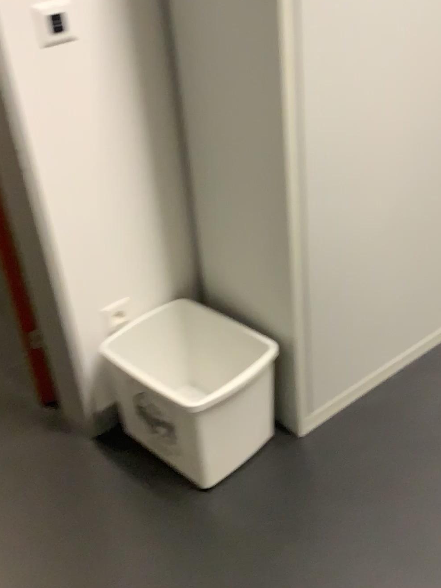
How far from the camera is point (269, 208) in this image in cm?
164

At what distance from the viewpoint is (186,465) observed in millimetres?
1850

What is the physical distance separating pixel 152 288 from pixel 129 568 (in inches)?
30.0

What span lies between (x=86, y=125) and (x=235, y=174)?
40 cm

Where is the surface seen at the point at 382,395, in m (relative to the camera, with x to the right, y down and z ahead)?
(0.49, 0.30, 2.13)

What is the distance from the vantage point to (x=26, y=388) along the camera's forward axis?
2292 millimetres

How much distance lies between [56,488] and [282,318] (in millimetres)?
768

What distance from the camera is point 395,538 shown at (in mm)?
1702

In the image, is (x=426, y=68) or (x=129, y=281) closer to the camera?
(x=426, y=68)

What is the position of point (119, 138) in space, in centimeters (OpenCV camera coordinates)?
(-26, -41, 182)

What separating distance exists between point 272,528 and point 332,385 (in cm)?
48

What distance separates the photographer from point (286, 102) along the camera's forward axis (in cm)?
151

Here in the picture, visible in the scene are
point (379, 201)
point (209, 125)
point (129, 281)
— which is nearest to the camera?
point (209, 125)

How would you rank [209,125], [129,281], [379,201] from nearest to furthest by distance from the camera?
[209,125] < [379,201] < [129,281]

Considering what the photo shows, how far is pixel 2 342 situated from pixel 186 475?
1.01 meters

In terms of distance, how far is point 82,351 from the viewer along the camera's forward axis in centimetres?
199

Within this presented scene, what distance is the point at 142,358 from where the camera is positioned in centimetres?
213

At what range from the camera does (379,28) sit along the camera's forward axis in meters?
1.62

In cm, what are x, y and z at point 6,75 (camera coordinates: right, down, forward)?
(-47, -48, 154)

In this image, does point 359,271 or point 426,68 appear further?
point 359,271

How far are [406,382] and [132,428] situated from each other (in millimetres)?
846

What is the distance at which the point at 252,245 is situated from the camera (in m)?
1.75
